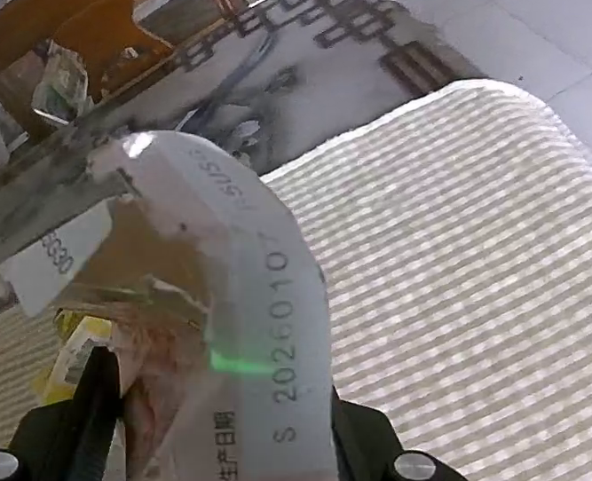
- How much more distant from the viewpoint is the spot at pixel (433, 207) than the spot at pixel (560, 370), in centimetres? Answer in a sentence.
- Seen from the camera, the spot at pixel (433, 207) lies further off than the spot at pixel (560, 370) by about 10.2 cm.
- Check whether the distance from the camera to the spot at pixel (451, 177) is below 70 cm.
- Yes.
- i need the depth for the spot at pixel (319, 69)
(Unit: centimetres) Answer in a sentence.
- The z-distance from the camera to the spot at pixel (319, 69) is 52.1 cm.
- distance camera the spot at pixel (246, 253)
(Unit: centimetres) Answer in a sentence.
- The distance between the camera and the spot at pixel (246, 253) comes out to 8.5 cm.
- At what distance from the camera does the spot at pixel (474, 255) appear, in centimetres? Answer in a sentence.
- By my estimate, the spot at pixel (474, 255) is 31.8 cm from the camera.
